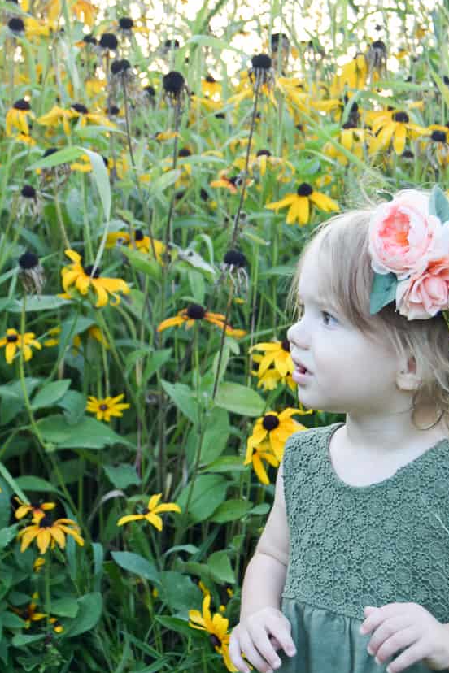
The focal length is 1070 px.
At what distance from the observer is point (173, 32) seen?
204 centimetres

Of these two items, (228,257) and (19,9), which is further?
(19,9)

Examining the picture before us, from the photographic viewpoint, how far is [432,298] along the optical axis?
975 mm

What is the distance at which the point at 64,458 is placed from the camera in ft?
5.97

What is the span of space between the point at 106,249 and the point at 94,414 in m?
0.32

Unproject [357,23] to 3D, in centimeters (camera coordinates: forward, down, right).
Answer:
(225, -64, 27)

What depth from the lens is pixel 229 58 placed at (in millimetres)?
2551

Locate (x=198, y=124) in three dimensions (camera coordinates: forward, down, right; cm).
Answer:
(228, -45, -5)

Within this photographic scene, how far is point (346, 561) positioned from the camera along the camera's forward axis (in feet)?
3.50

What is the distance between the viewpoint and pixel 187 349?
1.68 m

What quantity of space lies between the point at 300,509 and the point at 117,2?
1.44 metres

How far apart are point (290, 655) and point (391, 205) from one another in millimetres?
434

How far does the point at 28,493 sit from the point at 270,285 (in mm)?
558

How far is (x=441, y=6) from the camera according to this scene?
6.77 feet

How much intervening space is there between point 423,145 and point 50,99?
2.62ft

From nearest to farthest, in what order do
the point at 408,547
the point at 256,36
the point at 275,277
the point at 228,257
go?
the point at 408,547, the point at 228,257, the point at 275,277, the point at 256,36

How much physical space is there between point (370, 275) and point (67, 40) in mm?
1212

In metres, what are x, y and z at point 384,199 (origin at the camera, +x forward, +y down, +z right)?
(1.36, -0.17, 0.20)

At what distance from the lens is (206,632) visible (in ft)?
4.56

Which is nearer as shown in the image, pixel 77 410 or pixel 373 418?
pixel 373 418

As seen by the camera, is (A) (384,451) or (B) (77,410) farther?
(B) (77,410)

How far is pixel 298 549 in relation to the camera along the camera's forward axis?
112 centimetres

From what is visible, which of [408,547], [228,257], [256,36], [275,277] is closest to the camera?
[408,547]
